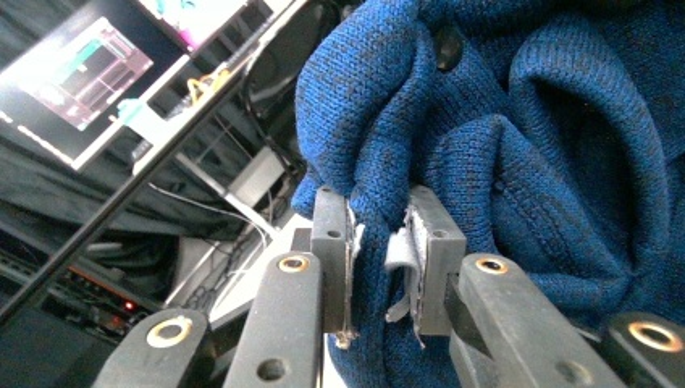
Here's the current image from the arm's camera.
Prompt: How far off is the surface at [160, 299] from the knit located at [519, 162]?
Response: 89.6 inches

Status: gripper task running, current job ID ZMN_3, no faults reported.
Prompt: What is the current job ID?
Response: ZMN_3

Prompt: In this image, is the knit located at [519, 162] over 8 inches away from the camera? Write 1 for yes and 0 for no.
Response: 0

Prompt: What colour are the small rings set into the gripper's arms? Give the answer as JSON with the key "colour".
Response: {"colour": "gold"}

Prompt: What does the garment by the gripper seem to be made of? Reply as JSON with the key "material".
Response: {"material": "knitted fabric"}

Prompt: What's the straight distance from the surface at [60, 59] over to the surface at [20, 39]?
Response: 18.3 inches

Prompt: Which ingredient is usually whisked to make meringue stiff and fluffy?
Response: Egg whites

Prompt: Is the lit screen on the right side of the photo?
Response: No, the lit screen is at the upper left.

